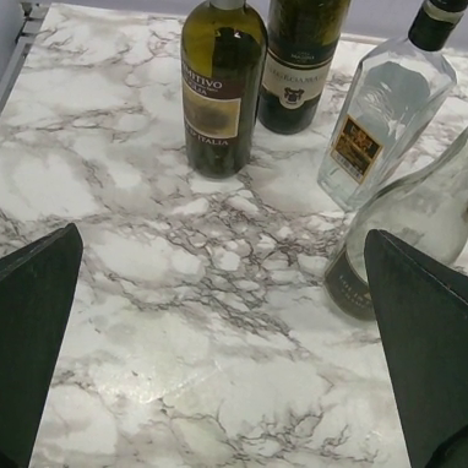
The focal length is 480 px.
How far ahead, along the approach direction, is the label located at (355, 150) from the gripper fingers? 0.233 m from the fingertips.
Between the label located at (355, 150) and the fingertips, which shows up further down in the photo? In the photo, the fingertips appear further down.
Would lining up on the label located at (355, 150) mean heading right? yes
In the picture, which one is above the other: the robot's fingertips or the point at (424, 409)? In the picture, the robot's fingertips are above the point at (424, 409).
